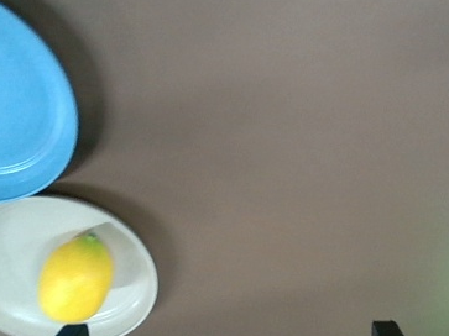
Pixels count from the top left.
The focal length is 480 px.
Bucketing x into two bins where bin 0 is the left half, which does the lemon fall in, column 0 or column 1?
Column 0

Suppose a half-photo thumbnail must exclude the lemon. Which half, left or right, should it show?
Right

